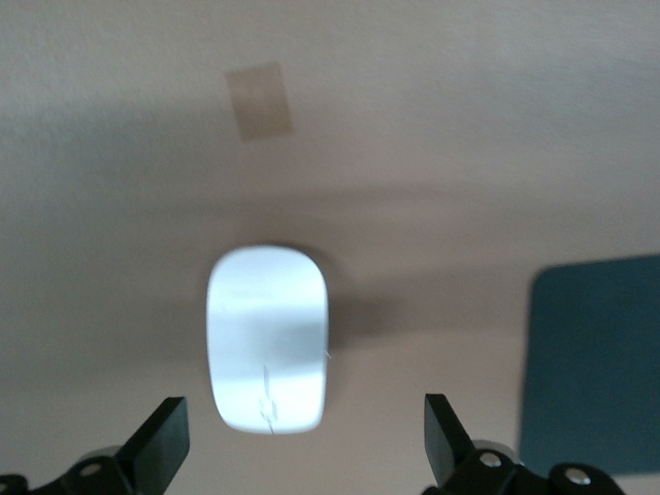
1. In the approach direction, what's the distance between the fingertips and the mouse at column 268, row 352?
4.0 centimeters
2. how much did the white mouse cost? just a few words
can't tell from the photo
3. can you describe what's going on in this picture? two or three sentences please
a white computer mouse sits on a pale surface, with a dark flat pad-like thing partly in view on the right and a small tan patch further up. two black gripper fingers poke in from the bottom edge. the lighting is uneven, with soft shadows across the surface.
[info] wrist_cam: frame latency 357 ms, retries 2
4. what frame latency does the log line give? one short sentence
the frame latency is 357 ms.
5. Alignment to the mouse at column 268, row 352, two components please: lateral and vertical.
Left by 2.3 centimeters and up by 0.8 centimeters
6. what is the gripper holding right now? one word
nothing
